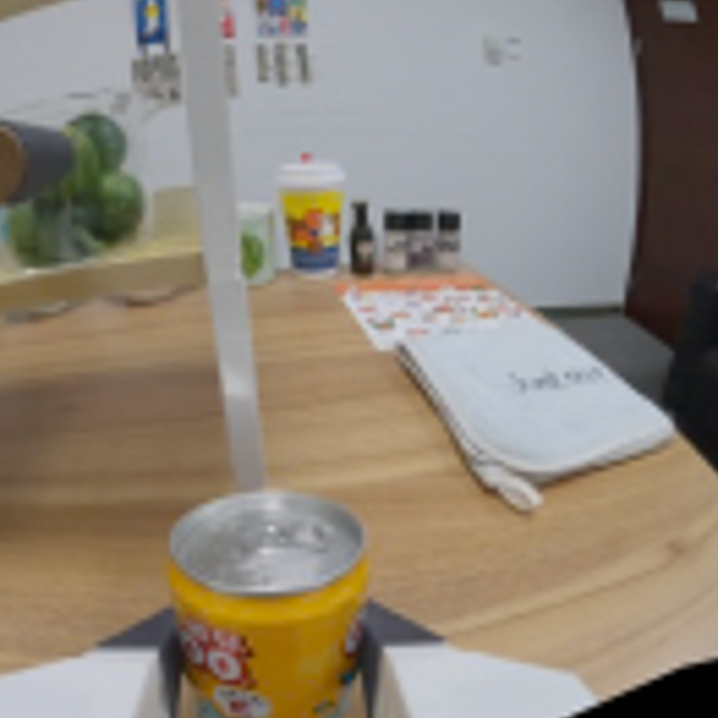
the paper cup at pixel <309, 216> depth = 22.2 inches
viewer distance to the wooden tabletop at pixel <57, 474> = 10.3 inches
camera range to the white wall at pixel <441, 35> = 67.6 inches
the surface at <506, 309> depth beyond the yellow drink can at pixel <271, 633> = 17.7 inches
far object the white cloth at pixel <534, 402> vs the thin white post at pixel <216, 172> = the white cloth
